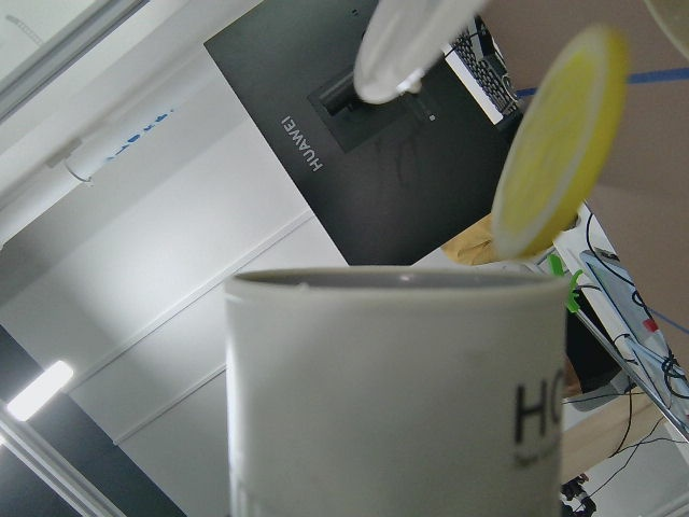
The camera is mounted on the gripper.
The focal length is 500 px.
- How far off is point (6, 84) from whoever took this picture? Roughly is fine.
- Approx. 70 cm
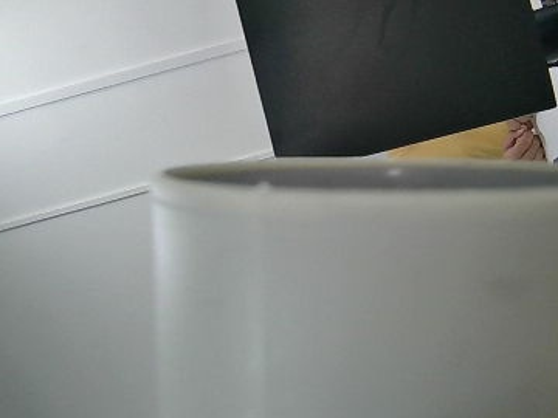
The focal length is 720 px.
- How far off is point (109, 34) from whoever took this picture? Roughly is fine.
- Approx. 258 cm
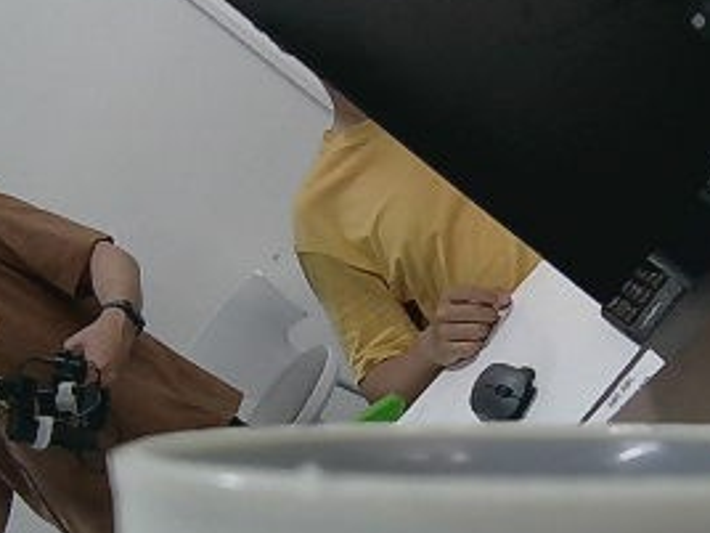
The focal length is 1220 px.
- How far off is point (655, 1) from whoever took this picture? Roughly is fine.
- Approx. 79 cm
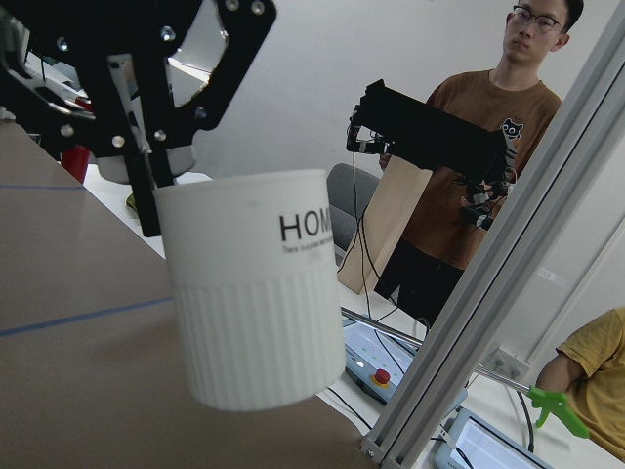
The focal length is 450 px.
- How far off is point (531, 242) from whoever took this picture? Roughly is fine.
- Approx. 46 cm
